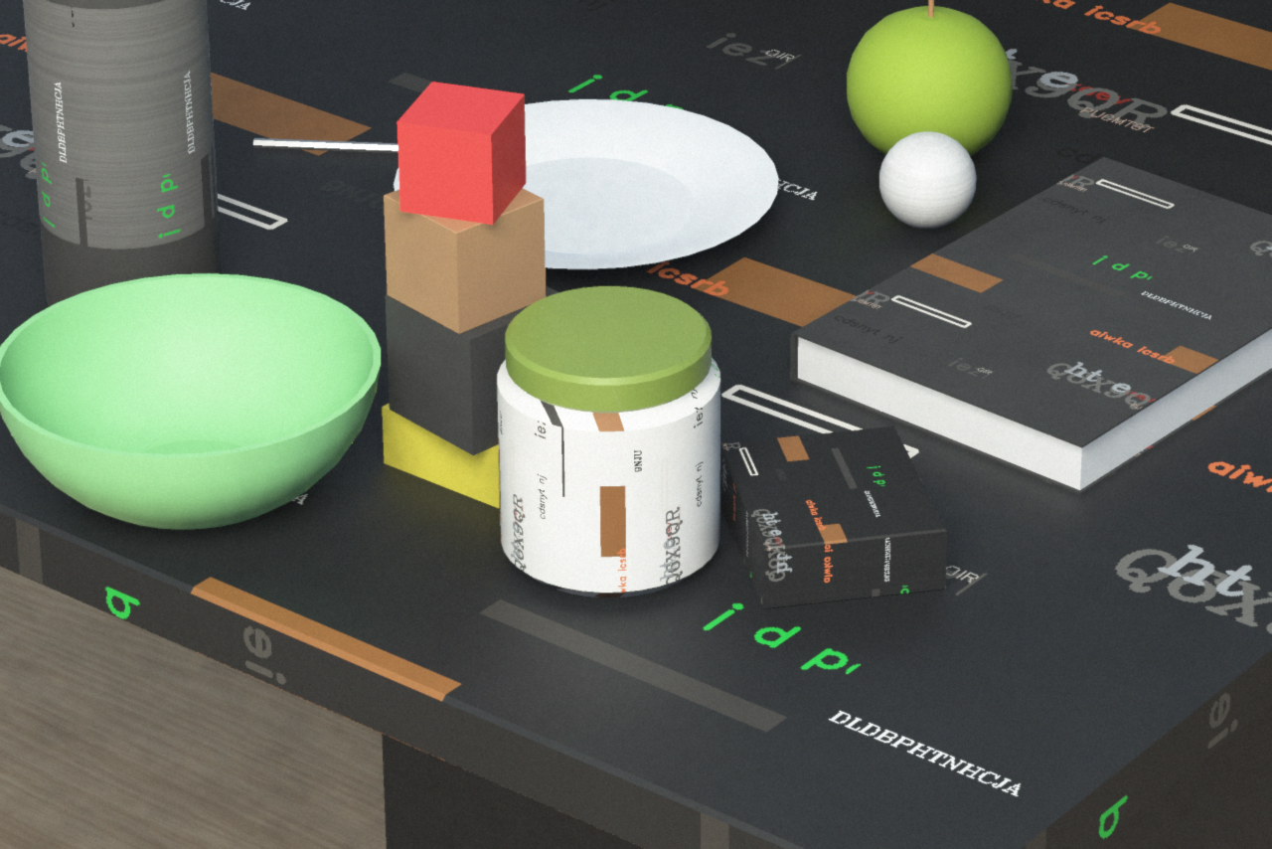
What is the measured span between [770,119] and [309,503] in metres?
0.402

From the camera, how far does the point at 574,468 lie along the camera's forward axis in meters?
1.789

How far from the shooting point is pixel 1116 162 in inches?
82.70

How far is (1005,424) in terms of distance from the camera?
190.4 cm

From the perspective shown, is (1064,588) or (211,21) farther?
(211,21)

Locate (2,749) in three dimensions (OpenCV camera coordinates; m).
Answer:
(-0.444, 0.227, 3.322)

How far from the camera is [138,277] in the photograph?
200.2 centimetres

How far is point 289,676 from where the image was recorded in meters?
1.812

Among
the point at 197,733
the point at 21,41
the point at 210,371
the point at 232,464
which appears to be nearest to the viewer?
the point at 232,464

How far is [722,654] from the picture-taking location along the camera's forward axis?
1.785 meters

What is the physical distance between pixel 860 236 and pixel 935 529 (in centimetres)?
30.4

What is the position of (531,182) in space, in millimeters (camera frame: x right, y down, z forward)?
(-47, -109, 2129)

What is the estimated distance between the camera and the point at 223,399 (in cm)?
193.7

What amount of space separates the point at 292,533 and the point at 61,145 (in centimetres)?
22.2

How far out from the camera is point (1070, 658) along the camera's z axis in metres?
1.781

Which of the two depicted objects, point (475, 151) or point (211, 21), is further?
point (211, 21)

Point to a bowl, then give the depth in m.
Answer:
[189,396], 1.938 m

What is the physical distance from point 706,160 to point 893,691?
0.436 m
